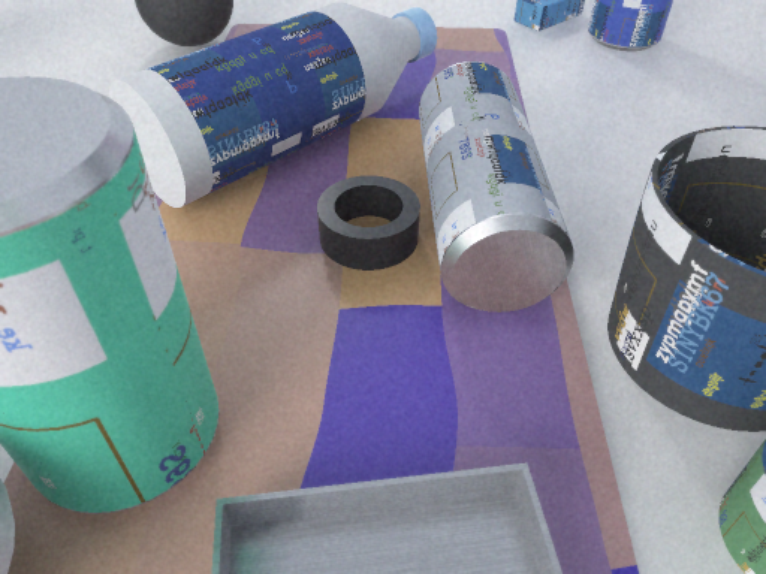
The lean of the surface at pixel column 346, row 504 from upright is 0°.
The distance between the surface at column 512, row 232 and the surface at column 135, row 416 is 0.143 m.
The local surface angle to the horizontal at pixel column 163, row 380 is 90°.
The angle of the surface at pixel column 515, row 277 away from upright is 0°.
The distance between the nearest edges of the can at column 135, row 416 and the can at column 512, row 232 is 0.096 m.
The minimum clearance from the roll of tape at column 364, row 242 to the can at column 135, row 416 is 0.082 m.
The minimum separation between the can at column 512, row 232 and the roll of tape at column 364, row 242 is 0.005 m.
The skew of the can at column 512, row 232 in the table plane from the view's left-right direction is 88°.
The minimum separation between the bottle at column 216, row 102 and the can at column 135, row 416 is 0.081 m.
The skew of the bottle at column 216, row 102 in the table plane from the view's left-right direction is 44°.
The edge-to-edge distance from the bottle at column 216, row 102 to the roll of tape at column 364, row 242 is 0.039 m.
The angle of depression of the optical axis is 45°.
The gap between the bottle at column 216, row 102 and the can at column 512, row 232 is 0.026 m.
